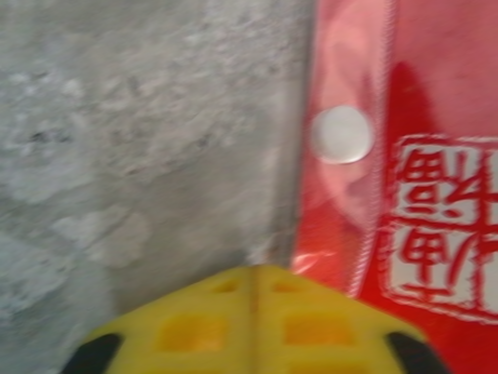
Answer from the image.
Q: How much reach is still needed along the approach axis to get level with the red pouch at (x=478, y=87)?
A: 16mm.
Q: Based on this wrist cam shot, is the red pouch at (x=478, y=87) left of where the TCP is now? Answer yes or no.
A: No.
